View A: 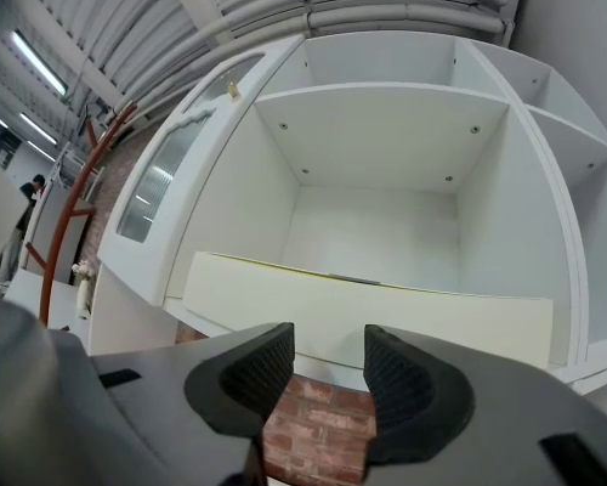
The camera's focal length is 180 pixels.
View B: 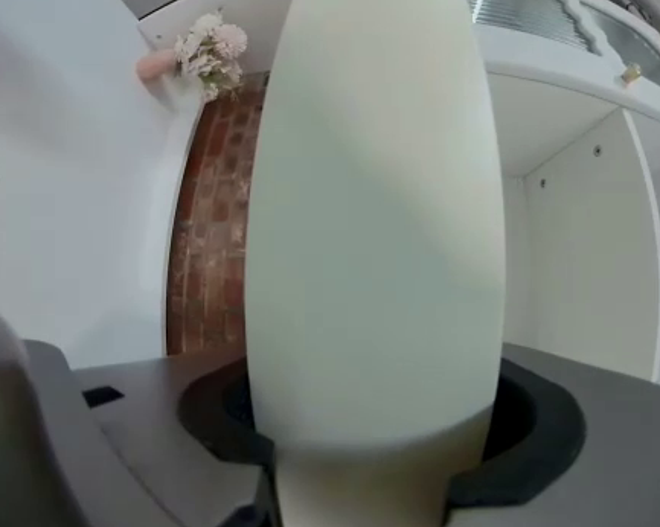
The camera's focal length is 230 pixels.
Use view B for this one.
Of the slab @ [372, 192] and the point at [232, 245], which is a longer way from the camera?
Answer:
the point at [232, 245]
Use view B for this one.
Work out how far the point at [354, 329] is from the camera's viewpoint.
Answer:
5.9 centimetres
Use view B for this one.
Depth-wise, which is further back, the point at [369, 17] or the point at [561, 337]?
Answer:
the point at [561, 337]
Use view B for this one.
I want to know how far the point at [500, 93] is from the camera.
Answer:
14.9 centimetres
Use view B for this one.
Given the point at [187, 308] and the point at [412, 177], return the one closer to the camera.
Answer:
the point at [412, 177]
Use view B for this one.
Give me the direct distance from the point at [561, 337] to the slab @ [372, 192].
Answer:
40.5 centimetres
